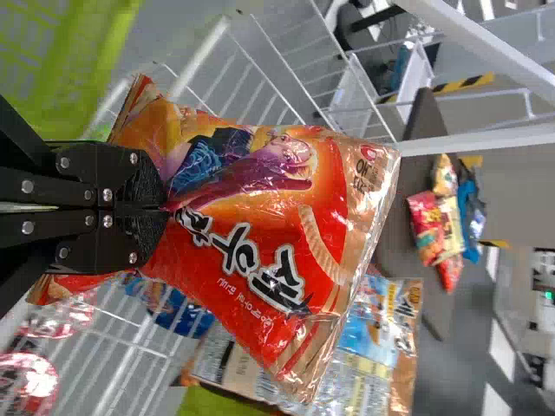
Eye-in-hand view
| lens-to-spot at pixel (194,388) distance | 0.33m. |
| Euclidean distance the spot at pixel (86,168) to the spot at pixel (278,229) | 0.07m. |
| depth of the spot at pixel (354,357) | 0.28m. |
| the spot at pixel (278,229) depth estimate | 0.13m. |
